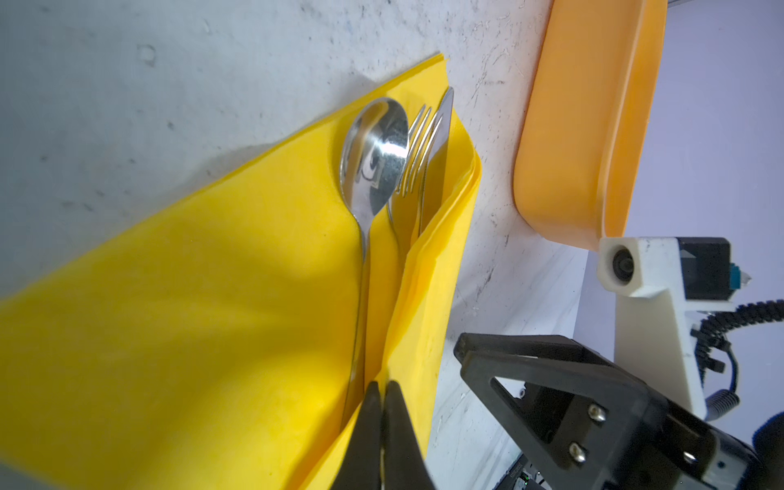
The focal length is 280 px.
1. If the gripper always grabs whichever remaining object is closest to the camera, would it grab the knife blade located at x=439, y=161 earlier than the spoon located at x=373, y=156?
no
2. Would the spoon located at x=373, y=156 need a longer hook than the knife blade located at x=439, y=161 to pull it in to the camera?
no
